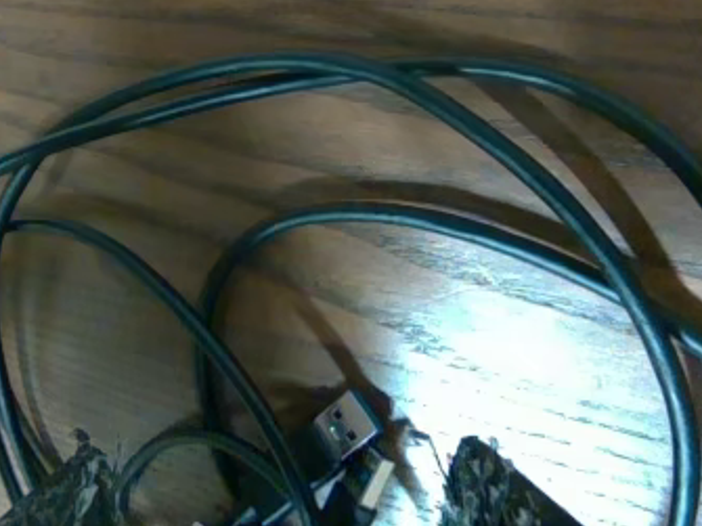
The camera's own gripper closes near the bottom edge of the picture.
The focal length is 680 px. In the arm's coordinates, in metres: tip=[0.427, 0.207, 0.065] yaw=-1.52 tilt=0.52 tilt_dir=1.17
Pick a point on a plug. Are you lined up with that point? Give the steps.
Plug: at (336, 434)
Going straight down, the gripper lands at: (414, 352)
Gap right in the picture ≈ -0.017 m
Gap up in the picture ≈ -0.022 m
Picture right, in the arm's axes = (cos(yaw), sin(yaw)) = (cos(-1.52), sin(-1.52)) = (0.051, -0.999)
Picture up, in the arm's axes = (-sin(yaw), cos(yaw)) = (0.999, 0.051)
Move = gap right × picture right + gap up × picture up = -0.017 × (0.051, -0.999) + (-0.022) × (0.999, 0.051) = (-0.023, 0.016) m
Target = tip + move = (0.427, 0.207) + (-0.023, 0.016) = (0.404, 0.223) m
Length of the move = √((-0.023)² + 0.016²) = 0.028 m
Lined up (within 0.02 m)? 0.028 ≥ 0.02, so no
